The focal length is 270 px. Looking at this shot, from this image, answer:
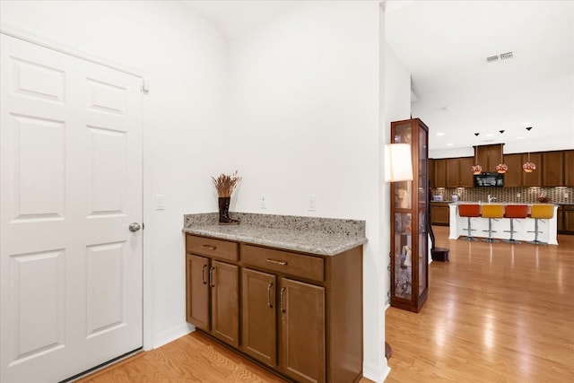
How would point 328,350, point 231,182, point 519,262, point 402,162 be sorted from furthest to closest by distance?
point 519,262 → point 231,182 → point 402,162 → point 328,350

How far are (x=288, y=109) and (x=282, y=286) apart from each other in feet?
4.98

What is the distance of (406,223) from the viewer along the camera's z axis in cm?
319

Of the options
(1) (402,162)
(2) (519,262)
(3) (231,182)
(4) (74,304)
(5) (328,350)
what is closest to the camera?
(5) (328,350)

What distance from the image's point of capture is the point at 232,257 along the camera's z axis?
2102 millimetres

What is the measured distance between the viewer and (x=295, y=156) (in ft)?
7.97

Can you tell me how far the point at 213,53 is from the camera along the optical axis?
280 cm

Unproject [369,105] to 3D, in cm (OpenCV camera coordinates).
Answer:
(60, -63, 200)

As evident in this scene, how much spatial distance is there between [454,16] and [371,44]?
1.32m

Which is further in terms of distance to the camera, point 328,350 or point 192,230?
point 192,230

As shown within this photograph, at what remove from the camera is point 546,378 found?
1.92 metres

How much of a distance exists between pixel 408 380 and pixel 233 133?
8.52 feet

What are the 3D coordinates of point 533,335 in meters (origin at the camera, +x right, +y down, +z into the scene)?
(2.25, 1.32, 2.51)

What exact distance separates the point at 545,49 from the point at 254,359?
15.0 feet

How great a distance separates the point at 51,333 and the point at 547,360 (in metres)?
3.61

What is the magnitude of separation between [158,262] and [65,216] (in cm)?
76

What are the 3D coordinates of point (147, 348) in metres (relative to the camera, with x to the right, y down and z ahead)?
(-1.14, 1.28, 2.23)

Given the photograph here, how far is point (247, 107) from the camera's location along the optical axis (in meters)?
2.79

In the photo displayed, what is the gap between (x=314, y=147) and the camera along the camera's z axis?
2.31 meters

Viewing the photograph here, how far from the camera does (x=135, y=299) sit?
86.7 inches

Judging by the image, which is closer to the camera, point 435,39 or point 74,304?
point 74,304

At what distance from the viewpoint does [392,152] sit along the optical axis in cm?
235

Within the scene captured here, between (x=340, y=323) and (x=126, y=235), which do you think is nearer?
(x=340, y=323)
